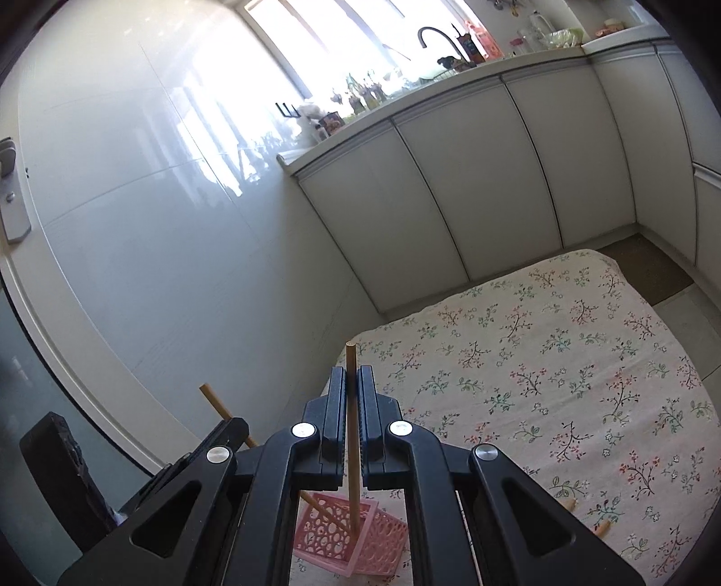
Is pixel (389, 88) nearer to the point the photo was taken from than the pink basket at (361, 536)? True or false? false
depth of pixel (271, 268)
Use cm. 70.0 centimetres
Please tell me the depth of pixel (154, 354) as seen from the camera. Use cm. 37.3 centimetres
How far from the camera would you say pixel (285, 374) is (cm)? 63.0 centimetres
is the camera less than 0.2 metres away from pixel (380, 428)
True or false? true
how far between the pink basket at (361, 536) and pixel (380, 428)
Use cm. 17.6 centimetres
